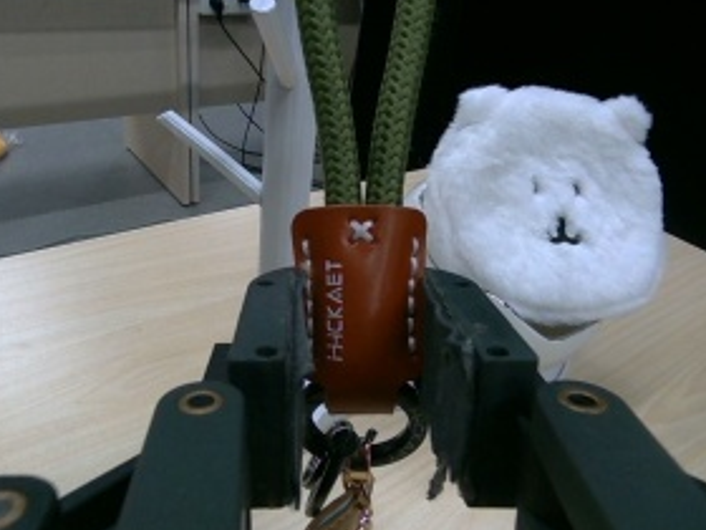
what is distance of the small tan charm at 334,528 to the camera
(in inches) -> 3.5in
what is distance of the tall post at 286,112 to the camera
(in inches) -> 7.7in
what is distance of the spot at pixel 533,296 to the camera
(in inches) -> 11.1in
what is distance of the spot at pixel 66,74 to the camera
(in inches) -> 53.6in
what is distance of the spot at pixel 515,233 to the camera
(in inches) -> 11.4in
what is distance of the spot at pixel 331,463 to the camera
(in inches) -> 3.5in
